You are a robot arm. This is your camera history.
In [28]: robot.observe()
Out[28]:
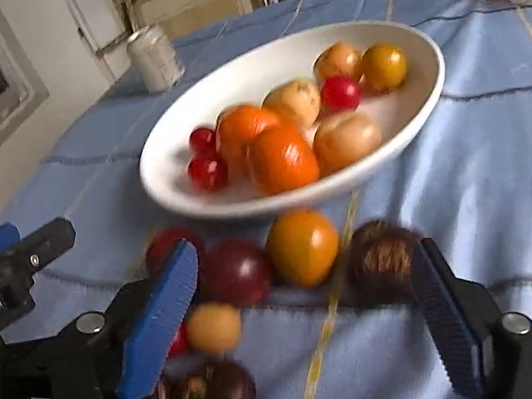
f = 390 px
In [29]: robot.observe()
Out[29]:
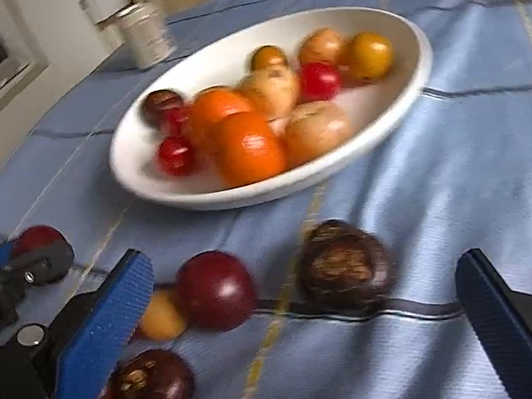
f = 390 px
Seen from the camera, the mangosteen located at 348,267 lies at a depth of 17 cm.
